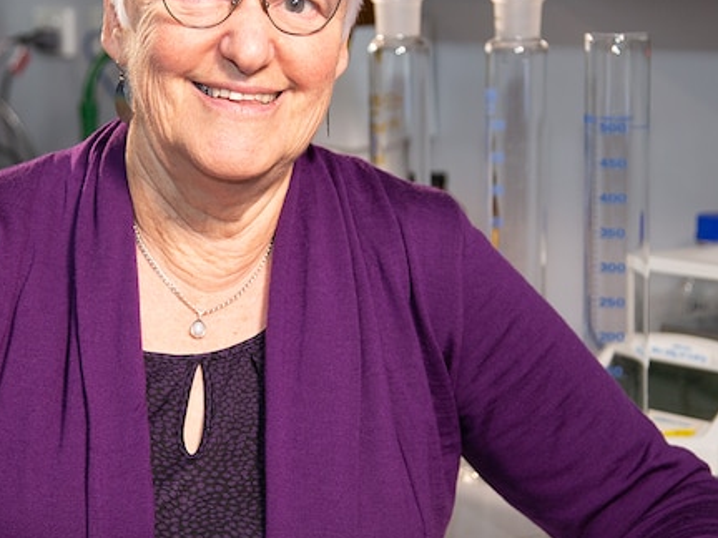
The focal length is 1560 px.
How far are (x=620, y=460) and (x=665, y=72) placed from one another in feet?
2.67

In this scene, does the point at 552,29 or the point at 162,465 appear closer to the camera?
the point at 162,465

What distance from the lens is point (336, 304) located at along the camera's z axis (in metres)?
1.43

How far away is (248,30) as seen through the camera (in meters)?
1.34

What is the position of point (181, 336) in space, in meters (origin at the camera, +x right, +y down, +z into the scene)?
(-0.16, 0.06, 1.45)

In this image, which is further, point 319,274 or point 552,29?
point 552,29

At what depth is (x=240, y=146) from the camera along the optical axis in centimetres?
136

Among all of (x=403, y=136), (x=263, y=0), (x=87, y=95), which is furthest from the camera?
(x=87, y=95)

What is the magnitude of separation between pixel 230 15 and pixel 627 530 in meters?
0.57

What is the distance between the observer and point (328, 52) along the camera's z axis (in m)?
1.40

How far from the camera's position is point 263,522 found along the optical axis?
4.55 ft

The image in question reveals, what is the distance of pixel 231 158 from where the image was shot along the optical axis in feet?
4.47

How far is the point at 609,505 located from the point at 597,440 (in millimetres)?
58

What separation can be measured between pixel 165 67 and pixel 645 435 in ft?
1.79

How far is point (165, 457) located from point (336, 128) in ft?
2.63

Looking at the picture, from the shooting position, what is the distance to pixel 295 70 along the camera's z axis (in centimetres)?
138

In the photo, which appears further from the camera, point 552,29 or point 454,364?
point 552,29

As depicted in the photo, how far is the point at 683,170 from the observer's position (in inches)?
82.2

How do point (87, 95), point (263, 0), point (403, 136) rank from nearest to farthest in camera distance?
point (263, 0), point (403, 136), point (87, 95)

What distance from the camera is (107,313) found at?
4.55 ft

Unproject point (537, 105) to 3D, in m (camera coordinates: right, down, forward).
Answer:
(0.21, -0.19, 1.81)

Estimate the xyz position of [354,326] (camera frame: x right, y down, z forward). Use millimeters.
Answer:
(-4, 52, 1432)

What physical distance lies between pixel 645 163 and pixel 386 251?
16.2 inches
